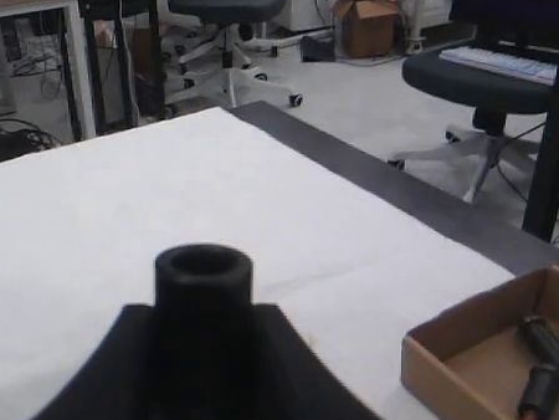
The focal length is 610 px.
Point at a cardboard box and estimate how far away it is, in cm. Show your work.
Position in the image: (367, 20)
Opposite edges: (366, 0), (366, 56)
Size in the image = 56 - 0 = 56 px
Real size: about 30.2 cm
Distance from the camera = focal length * real size / size in the image = 610 * 30.2 / 56 = 329.0 cm
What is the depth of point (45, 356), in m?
0.472
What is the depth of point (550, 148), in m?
1.393
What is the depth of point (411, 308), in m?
0.495
